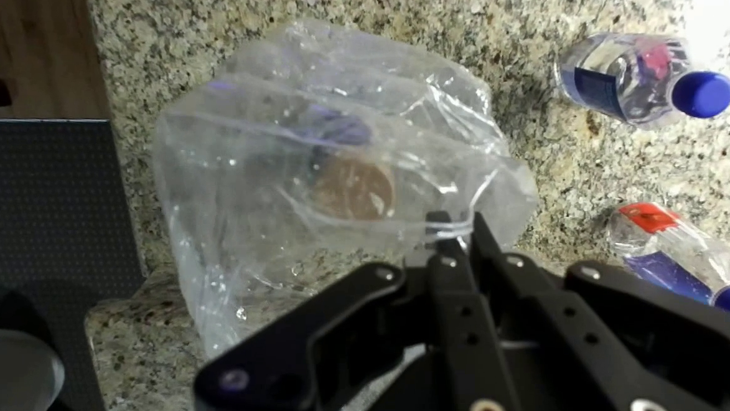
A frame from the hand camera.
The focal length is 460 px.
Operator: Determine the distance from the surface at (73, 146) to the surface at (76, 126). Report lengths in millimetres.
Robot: 61 mm.
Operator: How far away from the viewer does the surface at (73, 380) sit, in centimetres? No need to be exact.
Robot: 170 cm.
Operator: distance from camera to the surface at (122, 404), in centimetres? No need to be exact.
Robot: 47 cm.
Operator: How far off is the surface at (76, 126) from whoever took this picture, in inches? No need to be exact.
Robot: 53 in.
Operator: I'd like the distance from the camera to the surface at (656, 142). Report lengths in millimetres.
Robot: 488 mm.
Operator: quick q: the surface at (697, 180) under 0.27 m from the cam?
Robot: Nope.
